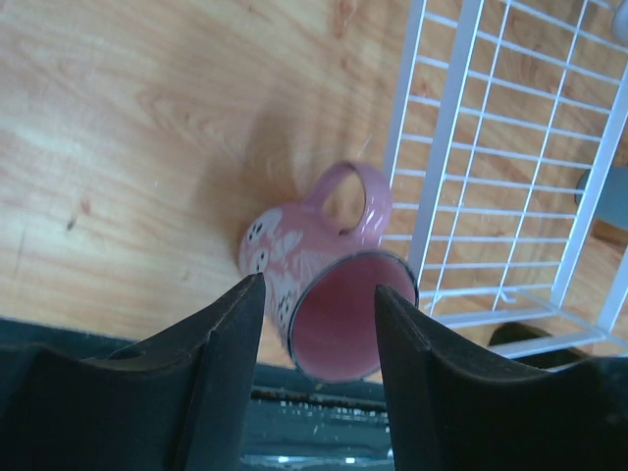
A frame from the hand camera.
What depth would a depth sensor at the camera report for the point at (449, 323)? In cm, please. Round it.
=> 37
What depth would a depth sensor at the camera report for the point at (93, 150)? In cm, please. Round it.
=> 24
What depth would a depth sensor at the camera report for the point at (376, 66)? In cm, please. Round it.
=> 30
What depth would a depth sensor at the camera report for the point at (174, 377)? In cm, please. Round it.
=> 6
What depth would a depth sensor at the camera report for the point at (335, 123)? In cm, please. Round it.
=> 30
